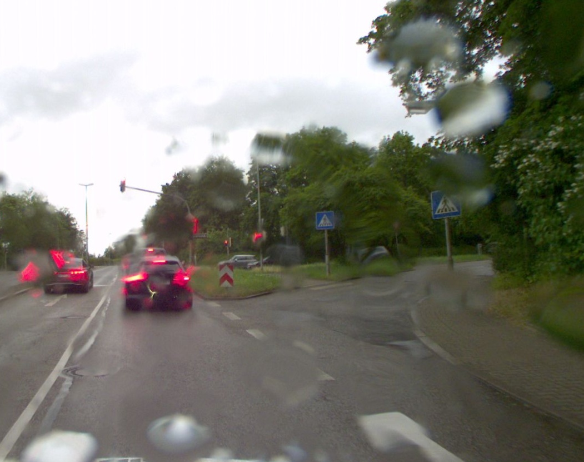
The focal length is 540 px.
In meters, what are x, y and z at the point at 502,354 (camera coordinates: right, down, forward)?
(2.74, 1.73, 8.64)

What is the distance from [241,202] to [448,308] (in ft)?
171

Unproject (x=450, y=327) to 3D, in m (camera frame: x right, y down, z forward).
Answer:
(2.75, 1.81, 11.35)

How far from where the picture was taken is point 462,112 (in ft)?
52.6

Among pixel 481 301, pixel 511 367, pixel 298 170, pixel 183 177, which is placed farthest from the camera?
pixel 183 177

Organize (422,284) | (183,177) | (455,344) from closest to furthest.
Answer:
(455,344) < (422,284) < (183,177)

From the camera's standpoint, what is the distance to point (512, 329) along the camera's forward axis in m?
10.8

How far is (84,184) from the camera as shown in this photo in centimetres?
6245

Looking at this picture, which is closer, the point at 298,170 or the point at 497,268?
the point at 497,268

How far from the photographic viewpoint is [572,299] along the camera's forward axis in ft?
40.8

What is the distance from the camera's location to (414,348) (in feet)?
31.3

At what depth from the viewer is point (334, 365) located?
7.78 metres

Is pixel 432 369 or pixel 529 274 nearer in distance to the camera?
pixel 432 369

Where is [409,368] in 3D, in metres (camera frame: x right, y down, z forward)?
(1.41, 1.80, 7.78)

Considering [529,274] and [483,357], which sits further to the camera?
[529,274]

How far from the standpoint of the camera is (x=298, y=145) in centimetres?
6156

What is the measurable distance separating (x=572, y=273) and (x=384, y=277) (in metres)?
17.8

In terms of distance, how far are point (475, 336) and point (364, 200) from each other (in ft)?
67.3

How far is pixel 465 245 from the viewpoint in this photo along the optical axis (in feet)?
261

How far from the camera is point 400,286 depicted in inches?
914

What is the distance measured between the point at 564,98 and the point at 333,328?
231 inches

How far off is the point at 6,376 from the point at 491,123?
1376 centimetres

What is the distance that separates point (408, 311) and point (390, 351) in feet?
16.7
